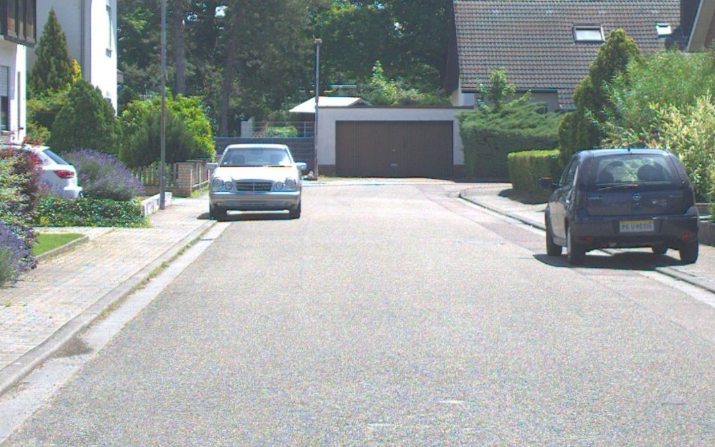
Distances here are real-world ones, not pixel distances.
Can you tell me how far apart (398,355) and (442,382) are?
1.84 m

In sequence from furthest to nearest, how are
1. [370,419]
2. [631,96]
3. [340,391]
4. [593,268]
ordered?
1. [631,96]
2. [593,268]
3. [340,391]
4. [370,419]

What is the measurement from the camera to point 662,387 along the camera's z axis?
14.2 metres

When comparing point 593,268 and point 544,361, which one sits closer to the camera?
point 544,361

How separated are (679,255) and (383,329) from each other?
39.7 feet

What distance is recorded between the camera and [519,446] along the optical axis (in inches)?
443

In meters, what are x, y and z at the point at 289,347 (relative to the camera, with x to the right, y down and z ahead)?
(-0.49, 0.88, 16.63)

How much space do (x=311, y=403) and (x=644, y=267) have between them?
555 inches

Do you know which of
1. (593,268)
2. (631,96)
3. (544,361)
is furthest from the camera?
(631,96)

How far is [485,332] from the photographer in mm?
17748

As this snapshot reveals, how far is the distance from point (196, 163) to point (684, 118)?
1919 cm

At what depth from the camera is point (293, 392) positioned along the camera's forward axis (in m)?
13.9

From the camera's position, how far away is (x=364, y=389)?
14.0 m

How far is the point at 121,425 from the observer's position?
12.5 m

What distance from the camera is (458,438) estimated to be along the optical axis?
38.3 ft

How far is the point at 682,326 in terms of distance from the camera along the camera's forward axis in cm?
1881

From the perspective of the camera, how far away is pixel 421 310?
65.3 feet

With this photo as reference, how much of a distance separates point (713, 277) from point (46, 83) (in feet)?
97.0

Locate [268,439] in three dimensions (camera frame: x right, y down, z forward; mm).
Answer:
(-451, 1085, 11718)

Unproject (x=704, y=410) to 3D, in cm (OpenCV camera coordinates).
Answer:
(197, 106, 1307)

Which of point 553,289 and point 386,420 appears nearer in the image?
point 386,420

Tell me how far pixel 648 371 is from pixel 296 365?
2325mm

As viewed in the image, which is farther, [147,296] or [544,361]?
[147,296]
